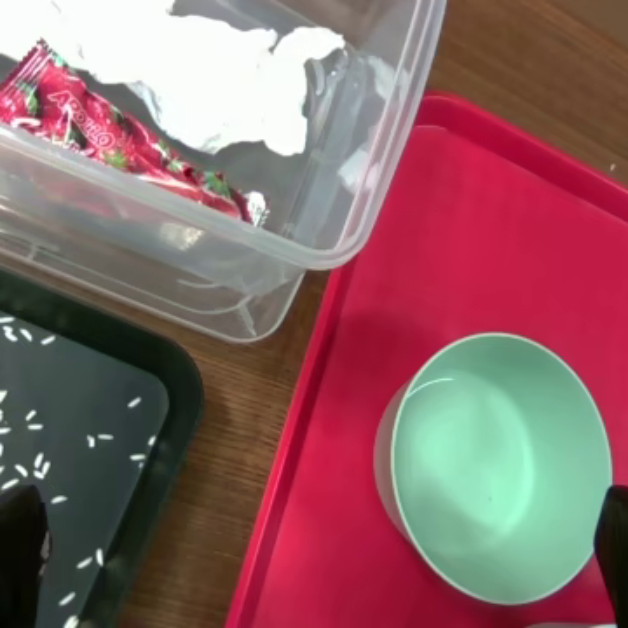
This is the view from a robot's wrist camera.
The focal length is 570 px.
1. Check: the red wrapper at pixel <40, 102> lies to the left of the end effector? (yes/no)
yes
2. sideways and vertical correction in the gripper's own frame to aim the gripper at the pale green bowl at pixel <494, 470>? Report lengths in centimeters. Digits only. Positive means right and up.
9.0, -13.6
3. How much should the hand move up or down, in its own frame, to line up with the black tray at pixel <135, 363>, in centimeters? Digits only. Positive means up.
-5.9
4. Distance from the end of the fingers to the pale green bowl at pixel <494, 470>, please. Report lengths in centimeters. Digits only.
23.3
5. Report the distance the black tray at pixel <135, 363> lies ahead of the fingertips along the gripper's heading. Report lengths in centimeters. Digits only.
14.8
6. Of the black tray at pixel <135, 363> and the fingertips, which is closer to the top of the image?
the black tray at pixel <135, 363>
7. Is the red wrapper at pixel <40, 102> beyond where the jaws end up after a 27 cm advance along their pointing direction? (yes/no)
no
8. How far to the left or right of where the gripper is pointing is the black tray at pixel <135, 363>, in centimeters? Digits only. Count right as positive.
-8.6
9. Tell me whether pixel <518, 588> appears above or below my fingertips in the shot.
below
